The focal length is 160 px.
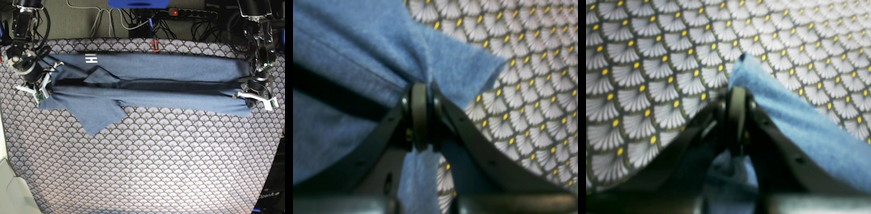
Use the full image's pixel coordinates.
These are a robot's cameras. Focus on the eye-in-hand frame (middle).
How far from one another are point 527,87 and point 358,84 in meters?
0.187

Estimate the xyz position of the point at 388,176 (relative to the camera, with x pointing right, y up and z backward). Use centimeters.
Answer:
(-2.1, -3.1, -7.1)

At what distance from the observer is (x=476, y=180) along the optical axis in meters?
0.061

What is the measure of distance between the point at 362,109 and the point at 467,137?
0.092m

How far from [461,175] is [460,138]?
1.9 cm

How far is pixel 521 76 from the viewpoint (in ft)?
0.652

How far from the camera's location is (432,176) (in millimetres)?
143

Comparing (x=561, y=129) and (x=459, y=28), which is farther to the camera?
(x=561, y=129)

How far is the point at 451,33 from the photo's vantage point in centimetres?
17.1

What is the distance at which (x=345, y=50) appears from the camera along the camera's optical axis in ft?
0.375

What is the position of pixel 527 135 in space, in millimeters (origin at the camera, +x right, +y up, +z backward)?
(109, -34, -198)

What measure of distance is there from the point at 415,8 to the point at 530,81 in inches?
6.17

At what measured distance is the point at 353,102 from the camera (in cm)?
12.4

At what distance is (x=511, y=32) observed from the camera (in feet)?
0.647

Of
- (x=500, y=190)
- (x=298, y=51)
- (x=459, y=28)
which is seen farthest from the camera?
(x=459, y=28)

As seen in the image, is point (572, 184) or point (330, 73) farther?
point (572, 184)

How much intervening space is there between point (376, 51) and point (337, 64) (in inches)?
1.15

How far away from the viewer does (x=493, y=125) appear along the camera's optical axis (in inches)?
7.22

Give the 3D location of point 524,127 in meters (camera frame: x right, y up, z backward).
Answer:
(0.104, -0.025, -0.196)

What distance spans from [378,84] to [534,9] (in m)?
0.218

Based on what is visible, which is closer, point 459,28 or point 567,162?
point 459,28

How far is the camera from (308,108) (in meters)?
0.117

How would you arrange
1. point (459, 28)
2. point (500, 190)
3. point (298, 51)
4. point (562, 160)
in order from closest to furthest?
point (500, 190) < point (298, 51) < point (459, 28) < point (562, 160)
